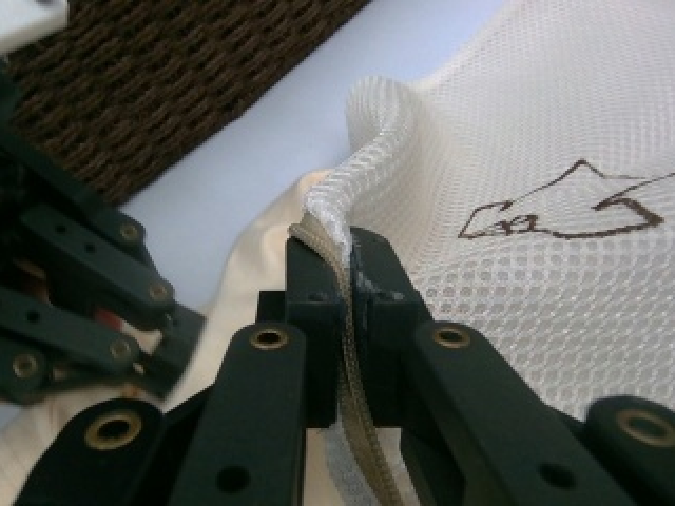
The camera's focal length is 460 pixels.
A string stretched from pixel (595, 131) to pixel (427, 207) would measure 10 centimetres.
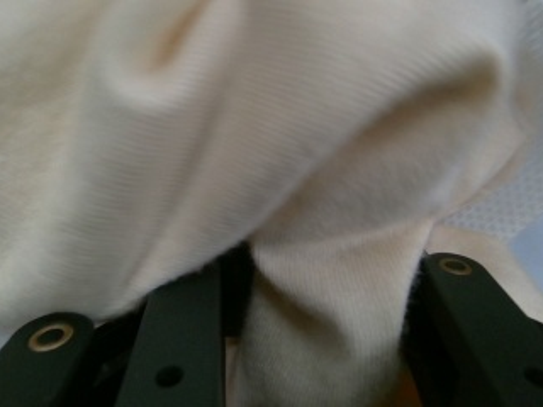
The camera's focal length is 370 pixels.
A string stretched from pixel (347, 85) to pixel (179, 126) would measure 3 centimetres.
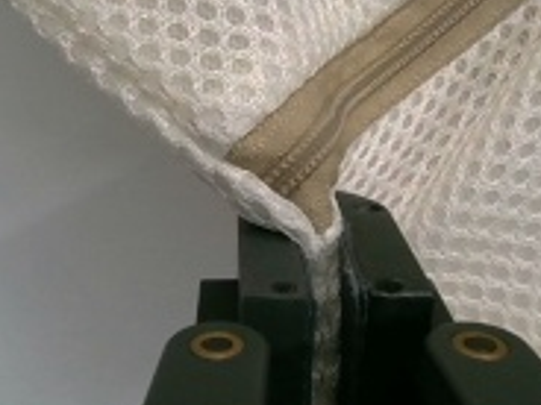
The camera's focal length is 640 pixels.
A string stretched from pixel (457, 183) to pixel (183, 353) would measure 9 centimetres.
